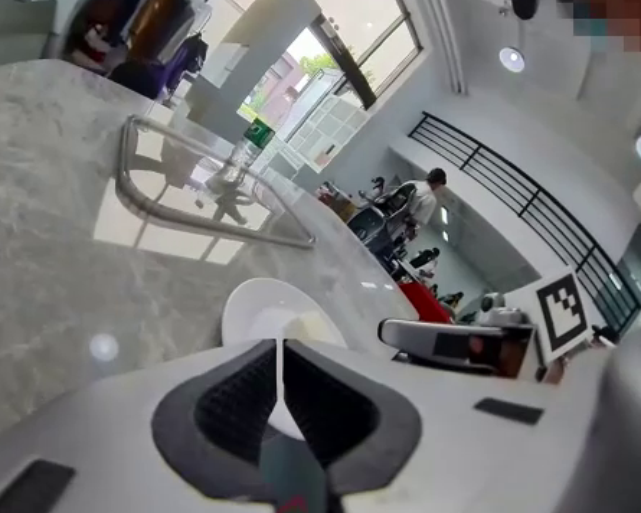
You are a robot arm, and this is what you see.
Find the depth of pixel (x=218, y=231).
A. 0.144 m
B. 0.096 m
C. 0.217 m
C.

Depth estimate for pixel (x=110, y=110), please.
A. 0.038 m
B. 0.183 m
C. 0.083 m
B.

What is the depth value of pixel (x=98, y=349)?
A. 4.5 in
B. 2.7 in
B.

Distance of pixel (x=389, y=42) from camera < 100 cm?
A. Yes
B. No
B.

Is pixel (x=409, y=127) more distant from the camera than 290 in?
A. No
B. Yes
A.

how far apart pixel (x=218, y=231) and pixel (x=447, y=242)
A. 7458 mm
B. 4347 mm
A.

